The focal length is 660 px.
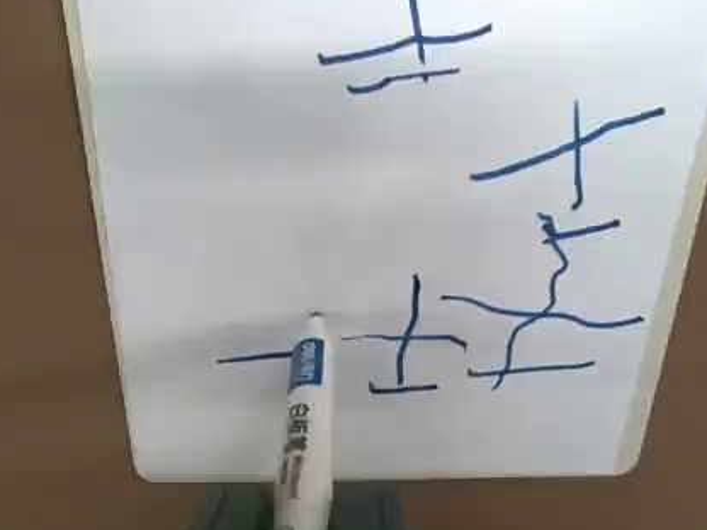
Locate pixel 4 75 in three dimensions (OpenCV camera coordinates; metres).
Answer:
(-0.115, -0.062, 0.219)

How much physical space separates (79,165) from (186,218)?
41 mm

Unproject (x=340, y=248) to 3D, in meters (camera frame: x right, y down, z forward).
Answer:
(-0.005, -0.006, 0.244)

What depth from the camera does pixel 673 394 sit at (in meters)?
0.276

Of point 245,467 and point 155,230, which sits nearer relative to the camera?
point 155,230

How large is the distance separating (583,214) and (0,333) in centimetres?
22.7

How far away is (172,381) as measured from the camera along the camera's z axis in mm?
262

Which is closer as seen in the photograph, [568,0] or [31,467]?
[568,0]

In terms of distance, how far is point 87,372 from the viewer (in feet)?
0.856

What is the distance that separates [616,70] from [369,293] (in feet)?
0.376

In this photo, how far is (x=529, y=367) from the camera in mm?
267

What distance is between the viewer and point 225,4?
0.698 ft

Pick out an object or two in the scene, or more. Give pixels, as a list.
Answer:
- blue pen (303, 428)

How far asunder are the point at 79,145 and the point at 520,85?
15.2cm

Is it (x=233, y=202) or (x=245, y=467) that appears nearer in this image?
(x=233, y=202)

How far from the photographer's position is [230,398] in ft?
0.873

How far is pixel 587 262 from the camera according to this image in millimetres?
251

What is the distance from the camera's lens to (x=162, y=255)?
243mm
